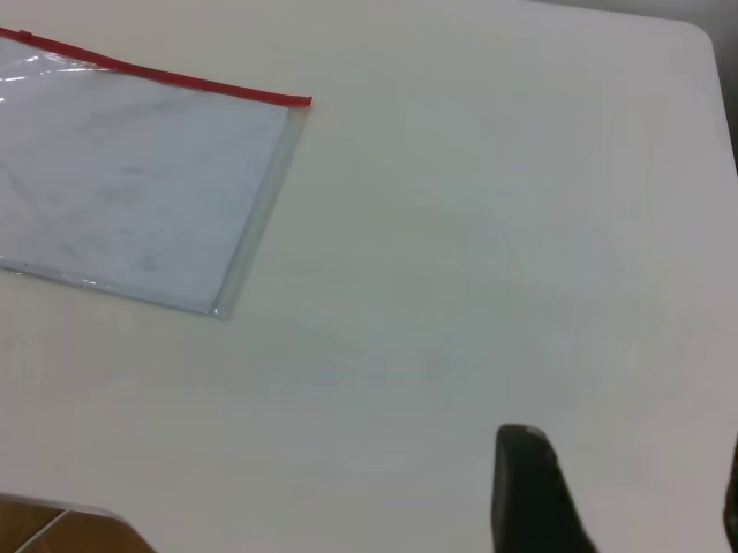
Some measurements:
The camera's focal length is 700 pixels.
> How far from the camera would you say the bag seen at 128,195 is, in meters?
around 0.574m
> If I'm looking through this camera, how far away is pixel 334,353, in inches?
around 20.2in
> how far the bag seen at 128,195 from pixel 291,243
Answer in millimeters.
around 140mm
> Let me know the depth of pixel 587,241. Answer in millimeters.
around 572mm
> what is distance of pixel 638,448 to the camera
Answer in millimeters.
around 487mm
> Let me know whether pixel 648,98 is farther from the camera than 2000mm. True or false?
false
